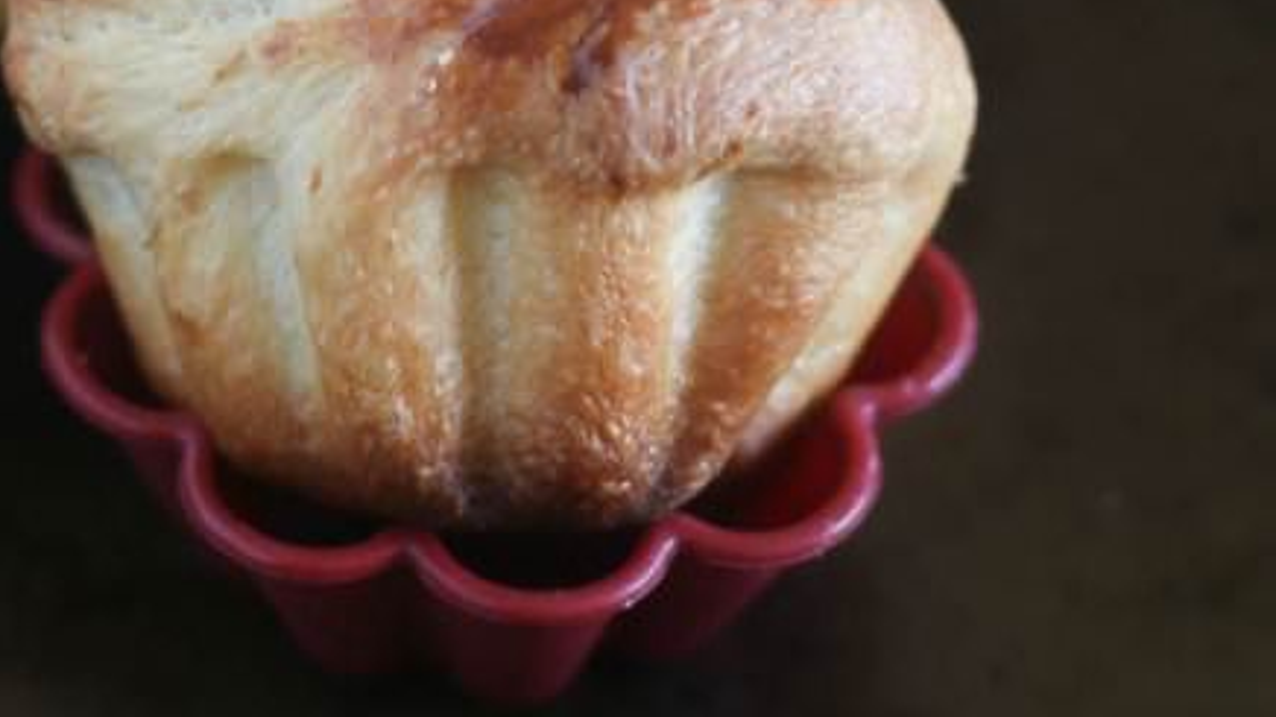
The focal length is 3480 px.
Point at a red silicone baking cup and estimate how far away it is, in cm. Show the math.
Location: (498, 583)
Edge pixels: (59, 390), (858, 522)
Apparent span = √((858 − 59)² + (522 − 390)²) = 810 px
True span ≈ 6.4 cm
Distance = focal length × true span ÷ apparent span = 3480 × 6.4 ÷ 810 = 27.5 cm
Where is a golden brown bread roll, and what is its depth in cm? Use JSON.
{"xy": [469, 100], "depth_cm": 25.4}
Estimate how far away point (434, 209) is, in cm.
25.7
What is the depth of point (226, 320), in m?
0.267
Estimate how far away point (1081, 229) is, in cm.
33.6
